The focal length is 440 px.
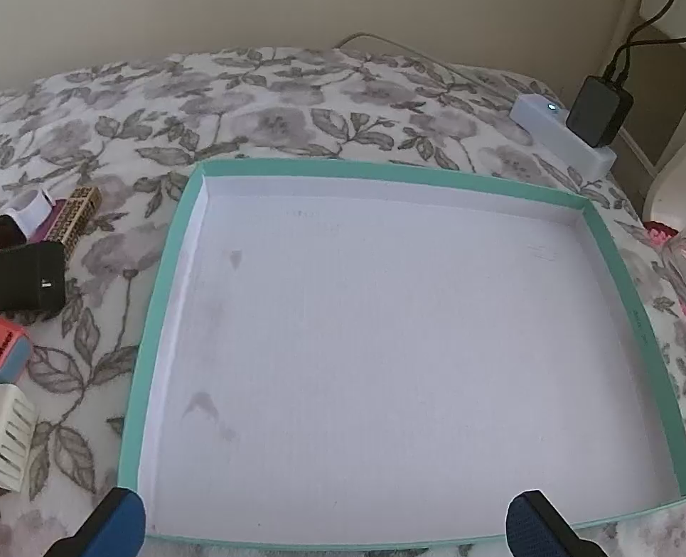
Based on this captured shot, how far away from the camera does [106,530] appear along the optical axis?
0.229ft

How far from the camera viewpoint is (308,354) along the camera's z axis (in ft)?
0.758

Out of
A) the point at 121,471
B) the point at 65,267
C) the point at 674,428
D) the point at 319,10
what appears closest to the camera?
the point at 121,471

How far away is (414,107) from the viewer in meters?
0.424

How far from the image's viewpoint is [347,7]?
0.505m

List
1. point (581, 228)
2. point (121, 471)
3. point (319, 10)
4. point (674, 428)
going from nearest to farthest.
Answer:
point (121, 471) → point (674, 428) → point (581, 228) → point (319, 10)

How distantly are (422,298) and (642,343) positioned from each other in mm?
155

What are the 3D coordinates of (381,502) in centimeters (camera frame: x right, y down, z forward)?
(1.9, 10.3, 18.4)

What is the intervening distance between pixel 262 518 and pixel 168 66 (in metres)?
0.514

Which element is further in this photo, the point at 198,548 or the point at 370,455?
the point at 370,455

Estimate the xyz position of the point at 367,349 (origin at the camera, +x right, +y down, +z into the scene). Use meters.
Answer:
(0.013, 0.038, 0.236)

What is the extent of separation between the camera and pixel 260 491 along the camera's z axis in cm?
18.2

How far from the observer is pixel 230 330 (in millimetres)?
236

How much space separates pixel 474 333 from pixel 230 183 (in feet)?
0.629

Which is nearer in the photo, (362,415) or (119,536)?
(119,536)

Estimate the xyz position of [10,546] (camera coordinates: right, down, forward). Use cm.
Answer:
(-17.3, 12.8, 14.4)

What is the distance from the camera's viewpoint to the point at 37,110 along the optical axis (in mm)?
419

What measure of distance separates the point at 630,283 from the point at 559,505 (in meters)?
0.164

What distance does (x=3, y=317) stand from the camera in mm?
231

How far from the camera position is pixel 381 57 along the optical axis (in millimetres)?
512

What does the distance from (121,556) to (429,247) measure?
256 mm

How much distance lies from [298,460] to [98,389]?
11.9cm

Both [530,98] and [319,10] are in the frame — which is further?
[319,10]
